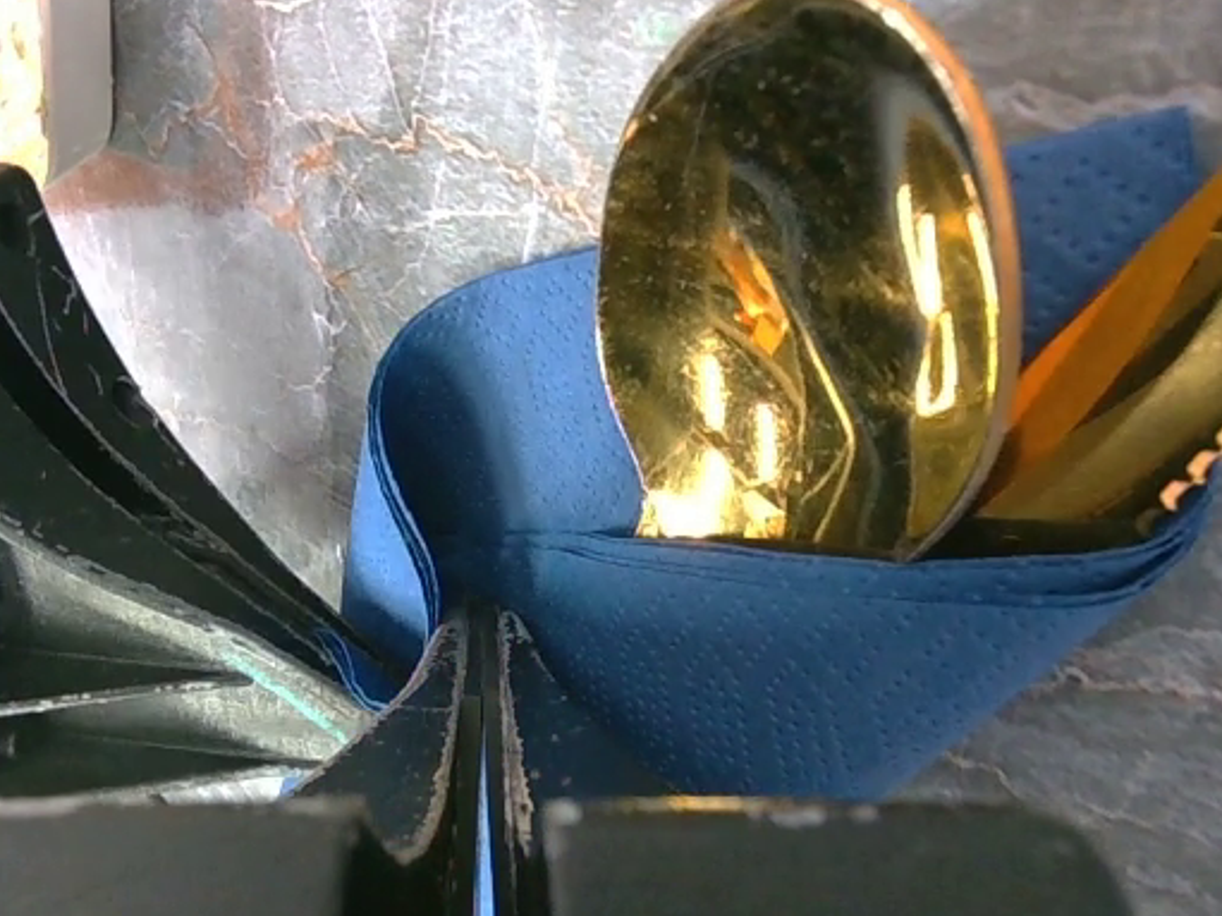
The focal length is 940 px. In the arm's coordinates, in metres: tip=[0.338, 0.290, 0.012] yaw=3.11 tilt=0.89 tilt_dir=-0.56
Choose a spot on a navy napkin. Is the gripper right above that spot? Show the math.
Navy napkin: at (752, 668)
Where the gripper would land: (511, 619)
Error right in the image ≈ 0.049 m
Error up in the image ≈ 0.023 m (measured parallel to the ground, though from here the point appears below the landing spot)
Image right, in the arm's axes = (cos(yaw), sin(yaw)) = (cos(3.11), sin(3.11)) = (-1.000, 0.032)
Image up, in the arm's axes = (-sin(yaw), cos(yaw)) = (-0.032, -1.000)
Move = error right * image right + error up * image up = 0.049 * (-1.000, 0.032) + 0.023 * (-0.032, -1.000) = (-0.050, -0.021) m
Target = tip + move = (0.338, 0.290) + (-0.050, -0.021) = (0.288, 0.269) m
Length of the move = sqrt((-0.050)^2 + (-0.021)^2) = 0.054 m
Lined up (within 0.02 m)? 0.054 >= 0.02, so no
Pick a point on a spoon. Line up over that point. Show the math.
Spoon: at (809, 295)
Where the gripper would land: (511, 619)
Error right in the image ≈ 0.050 m
Error up in the image ≈ 0.064 m
Image right, in the arm's axes = (cos(yaw), sin(yaw)) = (cos(3.11), sin(3.11)) = (-1.000, 0.032)
Image up, in the arm's axes = (-sin(yaw), cos(yaw)) = (-0.032, -1.000)
Move = error right * image right + error up * image up = 0.050 * (-1.000, 0.032) + 0.064 * (-0.032, -1.000) = (-0.052, -0.062) m
Target = tip + move = (0.338, 0.290) + (-0.052, -0.062) = (0.286, 0.228) m
Length of the move = sqrt((-0.052)^2 + (-0.062)^2) = 0.081 m
Lined up before the move (within 0.02 m)? 0.081 >= 0.02, so no
